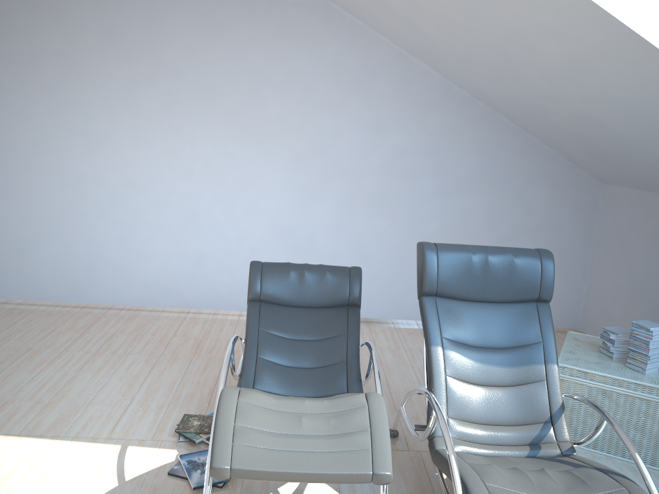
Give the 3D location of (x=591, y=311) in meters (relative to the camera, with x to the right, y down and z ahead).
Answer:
(2.53, 0.62, 5.51)

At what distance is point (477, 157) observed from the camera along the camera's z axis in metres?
5.34

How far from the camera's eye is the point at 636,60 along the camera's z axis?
261 cm

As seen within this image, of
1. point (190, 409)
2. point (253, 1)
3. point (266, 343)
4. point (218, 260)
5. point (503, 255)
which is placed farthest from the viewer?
point (218, 260)

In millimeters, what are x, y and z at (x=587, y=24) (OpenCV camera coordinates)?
(1161, -999, 2564)

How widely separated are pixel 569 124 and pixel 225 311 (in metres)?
3.44

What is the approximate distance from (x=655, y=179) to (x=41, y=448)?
4462 mm

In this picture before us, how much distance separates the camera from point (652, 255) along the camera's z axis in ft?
15.1

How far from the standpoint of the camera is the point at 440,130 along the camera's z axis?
528 centimetres

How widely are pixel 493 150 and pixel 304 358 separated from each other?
3.04 metres

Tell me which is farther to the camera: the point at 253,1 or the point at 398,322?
the point at 398,322

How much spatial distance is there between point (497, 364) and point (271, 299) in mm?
1430

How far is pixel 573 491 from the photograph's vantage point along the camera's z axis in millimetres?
2202

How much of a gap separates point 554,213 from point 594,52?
2889 millimetres

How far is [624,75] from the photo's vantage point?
2.84 meters

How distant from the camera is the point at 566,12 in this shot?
2575mm

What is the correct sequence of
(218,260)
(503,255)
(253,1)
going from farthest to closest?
1. (218,260)
2. (253,1)
3. (503,255)

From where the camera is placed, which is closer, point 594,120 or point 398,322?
point 594,120

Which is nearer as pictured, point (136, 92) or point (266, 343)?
point (266, 343)

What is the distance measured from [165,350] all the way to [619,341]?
10.9ft

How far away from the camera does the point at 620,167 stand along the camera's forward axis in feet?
14.9

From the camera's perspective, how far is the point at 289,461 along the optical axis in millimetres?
1979

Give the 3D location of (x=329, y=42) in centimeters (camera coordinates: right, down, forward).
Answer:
(0, -183, 508)
